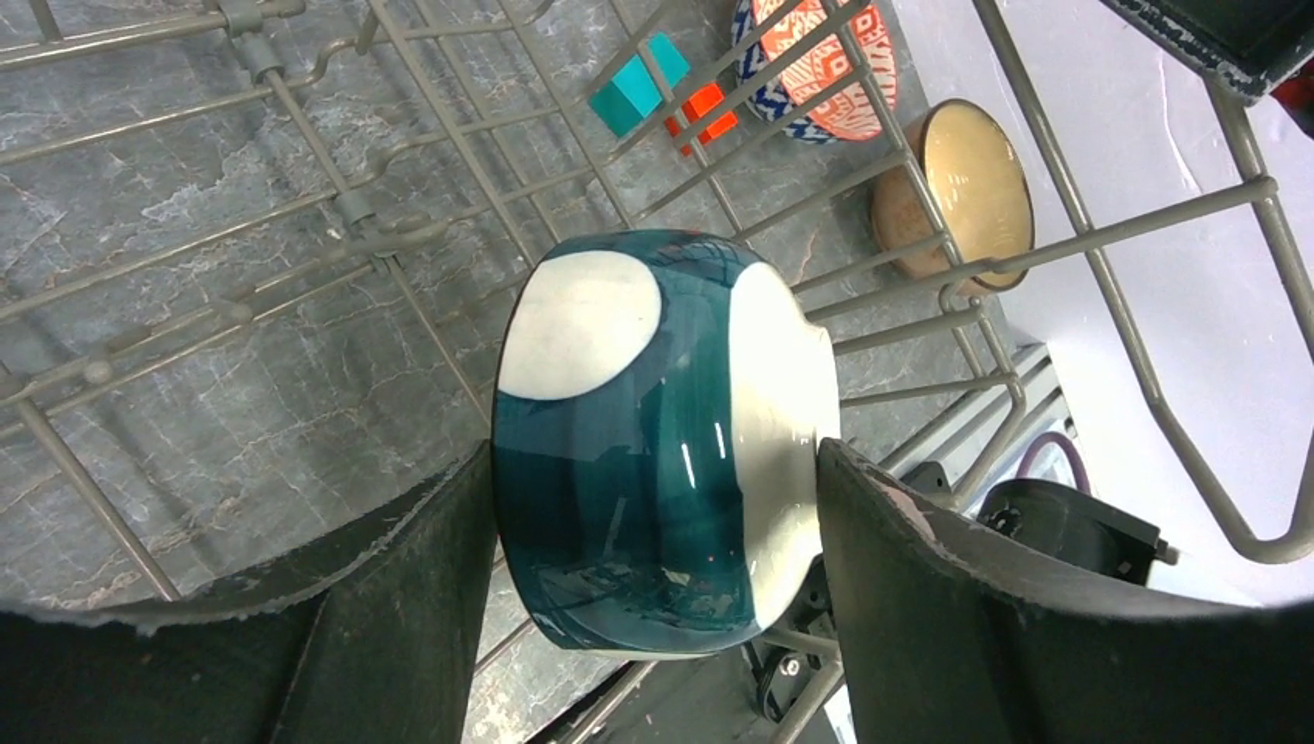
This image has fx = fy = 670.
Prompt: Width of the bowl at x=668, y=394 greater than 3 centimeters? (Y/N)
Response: Y

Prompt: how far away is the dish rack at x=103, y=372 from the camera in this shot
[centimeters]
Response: 22.0 centimeters

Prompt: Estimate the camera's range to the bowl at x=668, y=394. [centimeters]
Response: 12.5 centimeters

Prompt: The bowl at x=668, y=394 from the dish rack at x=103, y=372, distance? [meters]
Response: 0.210 meters

